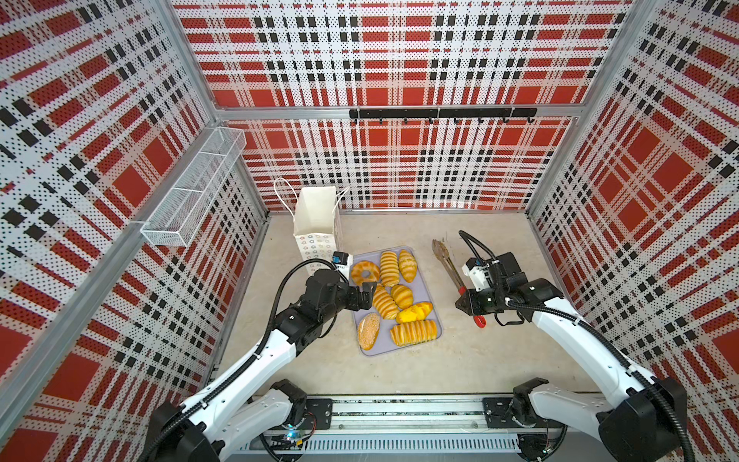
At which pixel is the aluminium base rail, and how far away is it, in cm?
(482, 426), 73.8 cm
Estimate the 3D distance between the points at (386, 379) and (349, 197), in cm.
75.1
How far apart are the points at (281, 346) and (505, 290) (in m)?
0.484
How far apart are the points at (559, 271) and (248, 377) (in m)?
1.091
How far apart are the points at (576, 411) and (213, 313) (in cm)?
100.6
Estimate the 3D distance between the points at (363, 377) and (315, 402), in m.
0.142
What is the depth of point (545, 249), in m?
1.163
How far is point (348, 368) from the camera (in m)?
0.833
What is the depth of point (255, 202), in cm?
117.9
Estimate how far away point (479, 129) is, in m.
0.989
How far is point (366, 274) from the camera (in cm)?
102.5
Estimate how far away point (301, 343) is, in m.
0.550
